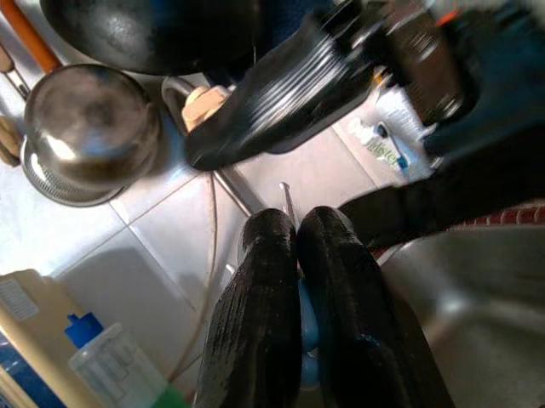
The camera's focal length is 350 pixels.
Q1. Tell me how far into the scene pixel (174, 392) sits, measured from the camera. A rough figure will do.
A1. 38 cm

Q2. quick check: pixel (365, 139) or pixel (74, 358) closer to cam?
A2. pixel (74, 358)

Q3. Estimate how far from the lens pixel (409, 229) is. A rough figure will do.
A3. 14 cm

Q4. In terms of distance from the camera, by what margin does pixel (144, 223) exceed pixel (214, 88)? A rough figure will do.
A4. 16 cm

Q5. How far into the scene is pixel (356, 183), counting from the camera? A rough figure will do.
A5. 62 cm

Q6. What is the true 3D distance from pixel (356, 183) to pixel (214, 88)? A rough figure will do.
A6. 33 cm

